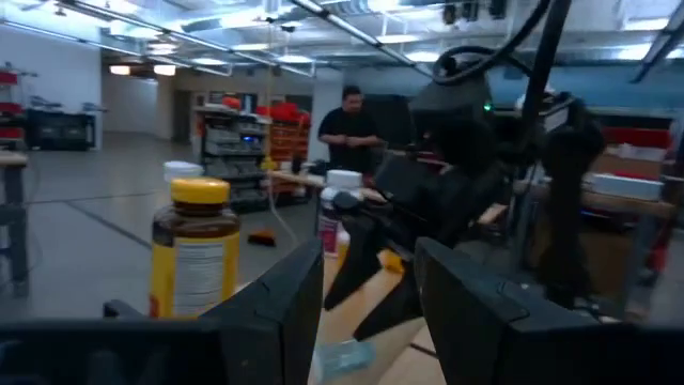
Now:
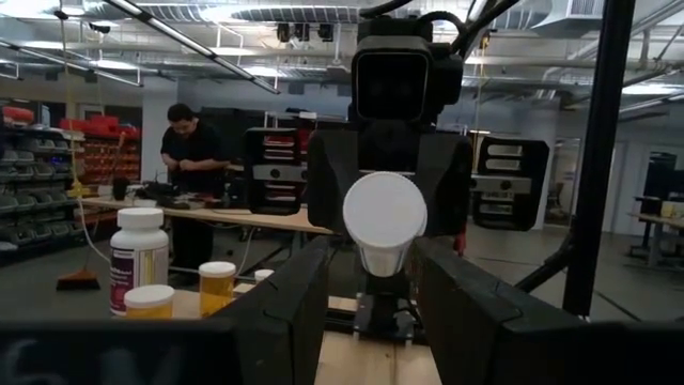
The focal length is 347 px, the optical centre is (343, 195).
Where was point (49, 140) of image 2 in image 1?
[249, 123]
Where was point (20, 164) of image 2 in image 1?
[231, 141]
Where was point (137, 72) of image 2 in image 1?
[312, 64]
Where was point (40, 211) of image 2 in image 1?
[240, 179]
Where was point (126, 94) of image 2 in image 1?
[301, 85]
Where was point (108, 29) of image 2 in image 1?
[293, 29]
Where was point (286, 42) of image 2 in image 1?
[452, 24]
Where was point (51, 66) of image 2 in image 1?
[251, 64]
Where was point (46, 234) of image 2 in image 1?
[242, 198]
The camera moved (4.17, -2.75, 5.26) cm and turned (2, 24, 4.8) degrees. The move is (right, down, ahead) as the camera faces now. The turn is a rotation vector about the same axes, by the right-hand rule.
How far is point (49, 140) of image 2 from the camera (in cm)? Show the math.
Same point in image 1: (249, 123)
Lens distortion: small
Corrected for the turn = (249, 123) rotated by (-2, -24, -4.8) degrees = (55, 137)
Disparity in x = 55 - 49 = 6 px, too small to triangulate
Estimated depth ≈ 347.4 cm
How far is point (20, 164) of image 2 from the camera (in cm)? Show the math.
Same point in image 1: (231, 141)
Lens distortion: small
Corrected for the turn = (231, 141) rotated by (-2, -24, -4.8) degrees = (28, 160)
Disparity in x = 28 - 20 = 8 px, too small to triangulate
Estimated depth ≈ 325.9 cm
